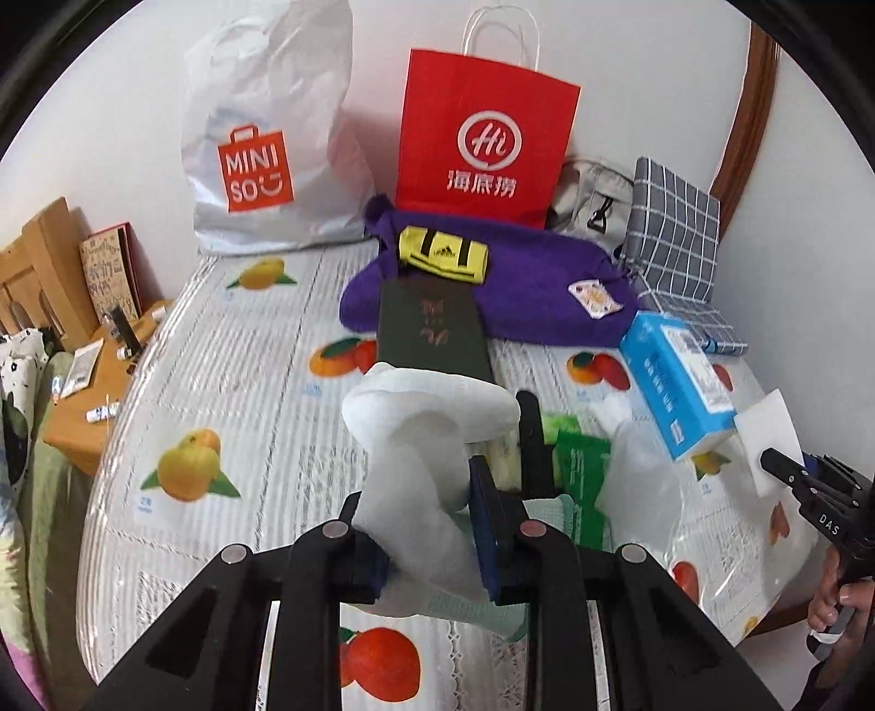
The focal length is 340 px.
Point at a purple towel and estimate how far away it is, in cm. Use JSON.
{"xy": [520, 296], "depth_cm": 37.9}
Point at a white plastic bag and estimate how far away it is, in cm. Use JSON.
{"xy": [263, 153], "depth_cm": 25.8}
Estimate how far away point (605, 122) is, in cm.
41.2
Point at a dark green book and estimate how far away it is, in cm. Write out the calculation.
Position in the image: (432, 328)
Edges: (379, 313), (483, 330)
Apparent size = √((483 − 379)² + (330 − 313)²) = 105 px
True size ≈ 7.8 cm
Distance from the camera = focal length × true size / apparent size = 340 × 7.8 / 105 = 25.3 cm
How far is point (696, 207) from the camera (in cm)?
39.8
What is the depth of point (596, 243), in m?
0.464
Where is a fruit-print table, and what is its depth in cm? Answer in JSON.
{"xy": [230, 383], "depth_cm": 25.6}
